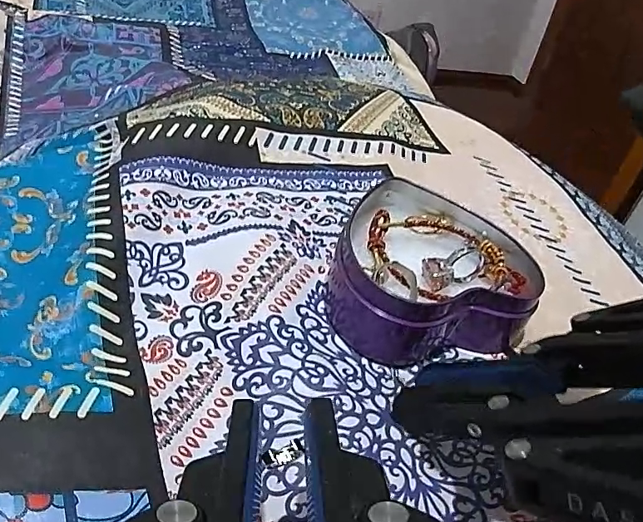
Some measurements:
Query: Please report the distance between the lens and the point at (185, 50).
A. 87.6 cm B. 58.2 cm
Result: B
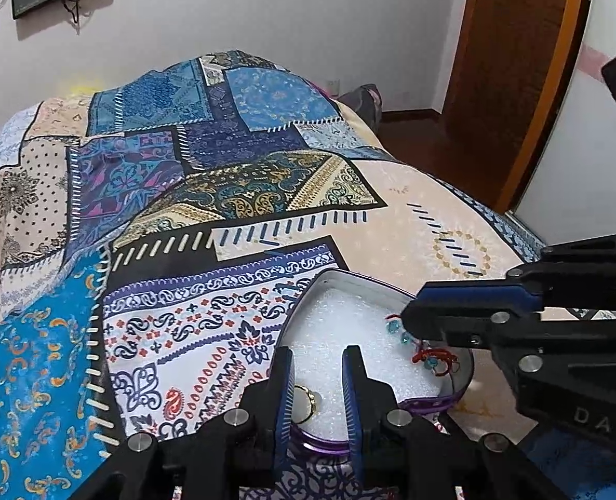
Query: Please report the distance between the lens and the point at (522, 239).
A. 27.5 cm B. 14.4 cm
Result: A
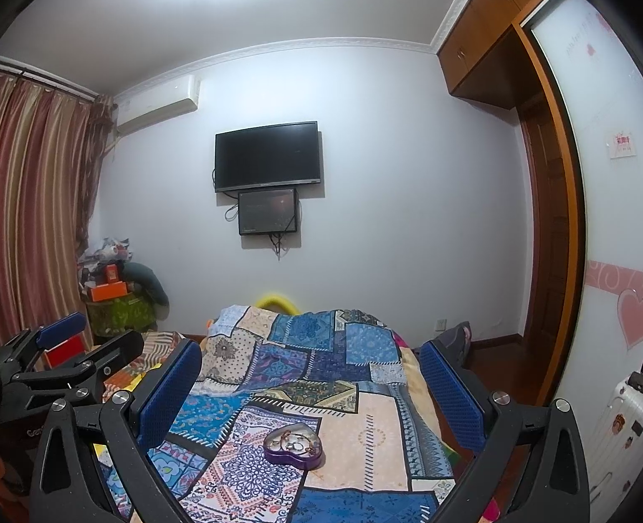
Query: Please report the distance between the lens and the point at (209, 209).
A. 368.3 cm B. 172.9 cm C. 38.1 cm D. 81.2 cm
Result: B
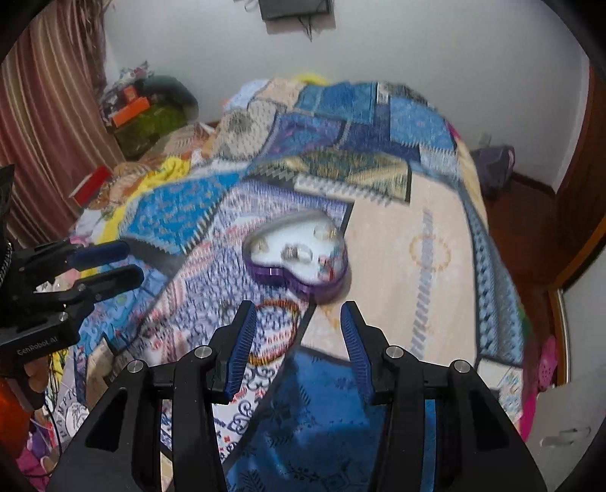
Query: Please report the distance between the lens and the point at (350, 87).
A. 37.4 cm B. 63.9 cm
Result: B
